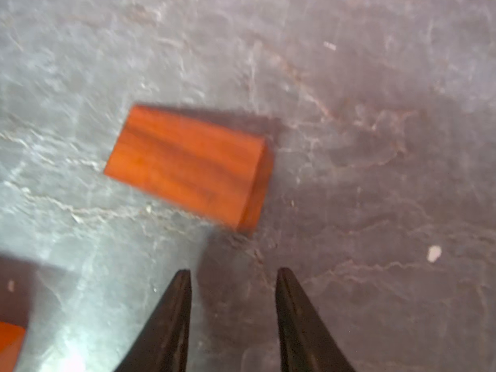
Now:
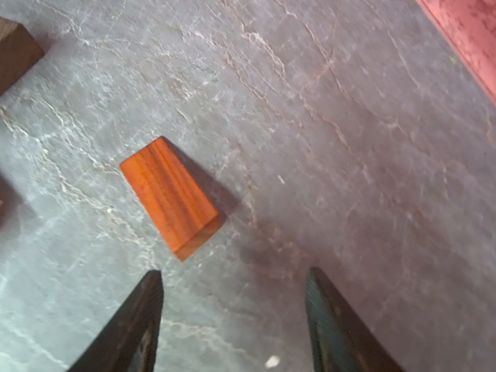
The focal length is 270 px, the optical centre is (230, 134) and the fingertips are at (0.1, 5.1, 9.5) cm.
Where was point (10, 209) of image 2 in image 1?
[29, 282]
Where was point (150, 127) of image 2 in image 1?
[137, 81]
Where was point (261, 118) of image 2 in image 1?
out of view
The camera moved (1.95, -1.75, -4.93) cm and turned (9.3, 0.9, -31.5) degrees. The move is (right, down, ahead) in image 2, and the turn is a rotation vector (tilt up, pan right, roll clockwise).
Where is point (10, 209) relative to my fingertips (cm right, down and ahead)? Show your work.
In image 1: (29, 282)
Lens distortion: small
With the camera's turn undone = (29, 282) rotated by (-9.3, -0.9, 31.5) degrees = (-56, 199)
Parallax in x = -56 - 10 = -66 px
Pixels from centre = -56 - 230 = -286 px
Depth = (focal length × move right - pixels from centre × move ahead) / parallax = (270 × 1.95 - (-286) × (-4.93)) / (-66) = (526.5 - 1409.98) / (-66) = -883.48 / (-66) = 13.4 cm
Right of the camera ≈ -10.9 cm
Down from the camera ≈ 3.5 cm
From the fingertips = (right, down, depth) - fingertips = (-10.9, 3.5, 13.4) - (0.1, 5.1, 9.5) = (-11.0, -1.6, 3.9) cm
Would the fingertips close on that exact spot? no
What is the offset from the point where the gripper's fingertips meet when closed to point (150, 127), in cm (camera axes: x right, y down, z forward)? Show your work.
In image 1: (137, 81)
Lens distortion: small
With the camera's turn undone = (137, 81) rotated by (-9.3, -0.9, 31.5) degrees = (164, 83)
Parallax in y = 83 - 127 = -44 px
Pixels from centre = 83 - 134 = -51 px
Depth = (focal length × move down - pixels from centre × move ahead) / parallax = (270 × (-1.75) - (-51) × (-4.93)) / (-44) = (-472.5 - 251.43) / (-44) = -723.93 / (-44) = 16.5 cm
Right of the camera = (x - centre x) × depth / focal length = (150 - 230) × 16.5 / 270 = -4.9 cm
Down from the camera = (y - centre y) × depth / focal length = (127 - 134) × 16.5 / 270 = -0.4 cm
From the fingertips = (right, down, depth) - fingertips = (-4.9, -0.4, 16.5) - (0.1, 5.1, 9.5) = (-5.0, -5.5, 7.0) cm
Would the fingertips close on that exact spot? no
